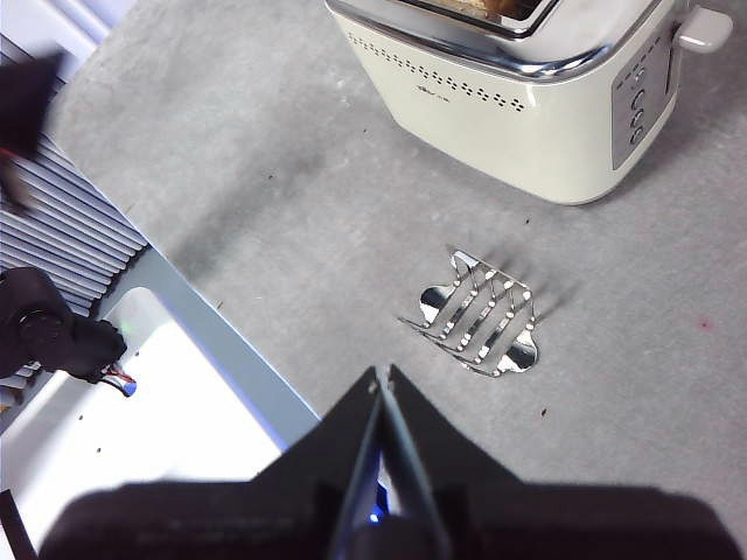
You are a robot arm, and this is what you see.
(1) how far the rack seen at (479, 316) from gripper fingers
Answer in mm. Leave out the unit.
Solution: 335
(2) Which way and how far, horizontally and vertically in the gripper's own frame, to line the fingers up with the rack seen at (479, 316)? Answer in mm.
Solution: right 82 / down 121
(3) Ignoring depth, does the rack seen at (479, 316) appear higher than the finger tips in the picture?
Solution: yes
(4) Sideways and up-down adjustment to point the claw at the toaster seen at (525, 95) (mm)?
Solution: right 86 / up 60
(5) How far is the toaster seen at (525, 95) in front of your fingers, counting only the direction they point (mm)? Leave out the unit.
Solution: 235
